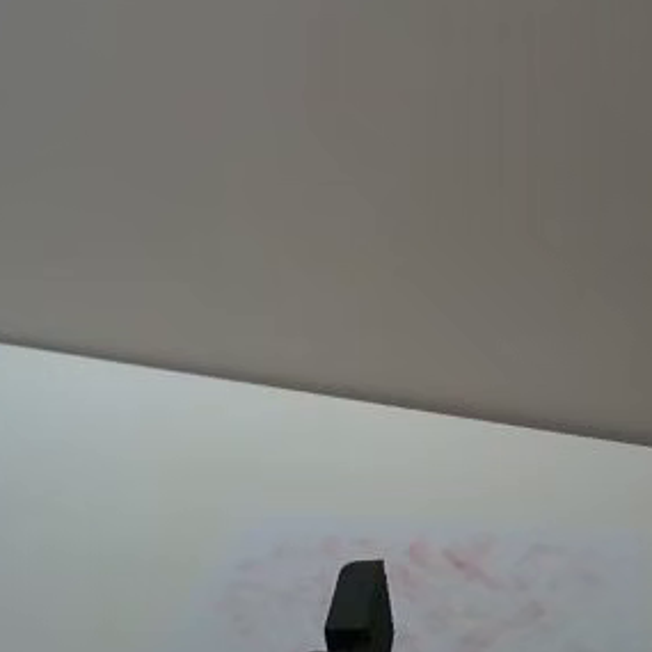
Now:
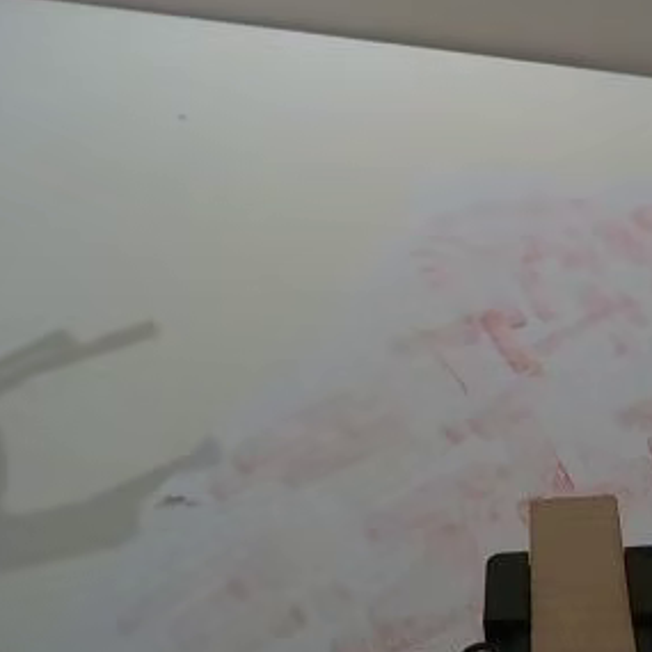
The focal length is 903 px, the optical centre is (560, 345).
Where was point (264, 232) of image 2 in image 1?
[82, 586]
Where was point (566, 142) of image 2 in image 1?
[350, 480]
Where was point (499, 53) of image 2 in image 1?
[287, 383]
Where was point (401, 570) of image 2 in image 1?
out of view
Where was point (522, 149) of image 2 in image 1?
[313, 489]
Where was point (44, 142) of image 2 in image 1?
out of view
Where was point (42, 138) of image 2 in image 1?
out of view
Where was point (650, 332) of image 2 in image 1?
out of view
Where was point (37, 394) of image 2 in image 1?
out of view
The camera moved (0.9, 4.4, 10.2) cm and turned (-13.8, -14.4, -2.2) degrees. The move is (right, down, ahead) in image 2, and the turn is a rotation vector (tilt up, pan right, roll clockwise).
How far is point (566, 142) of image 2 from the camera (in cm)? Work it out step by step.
Match in image 1: (350, 480)
Lens distortion: small
With the camera's turn undone = (350, 480) rotated by (13.8, 14.4, 2.2) degrees = (581, 256)
Shift in y = 256 - 142 = 114 px
Pixels from centre = 256 - 345 = -89 px
Depth = (focal length · move down - pixels from centre · move ahead) / shift = (903 · 4.4 - (-89) · 10.2) / 114 = (3973.2 - (-907.8)) / 114 = 4881 / 114 = 42.8 cm
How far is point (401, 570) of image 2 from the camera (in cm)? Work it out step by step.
Match in image 1: out of view, so can't triangulate
Depth by eye ≈ 22.0 cm
